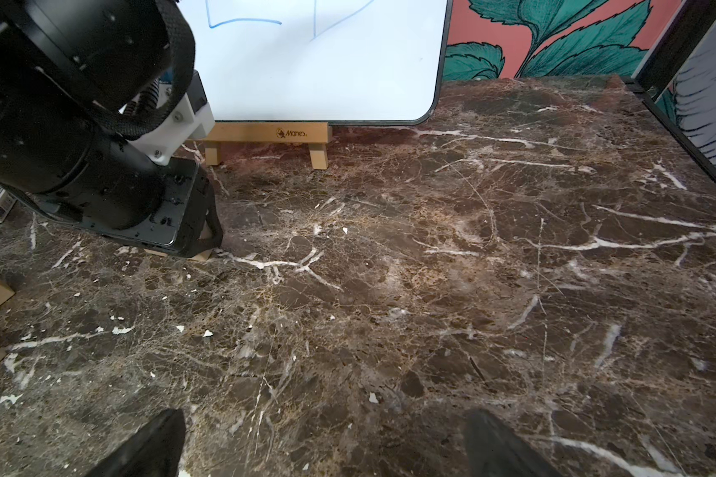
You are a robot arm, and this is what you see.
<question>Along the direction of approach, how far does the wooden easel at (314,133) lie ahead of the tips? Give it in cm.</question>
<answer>28.4</answer>
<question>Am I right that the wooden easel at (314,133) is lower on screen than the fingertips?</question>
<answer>no</answer>
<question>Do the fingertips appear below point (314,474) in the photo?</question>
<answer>no</answer>
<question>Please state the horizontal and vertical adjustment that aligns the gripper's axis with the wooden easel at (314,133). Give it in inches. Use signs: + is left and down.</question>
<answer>+0.5, -2.5</answer>
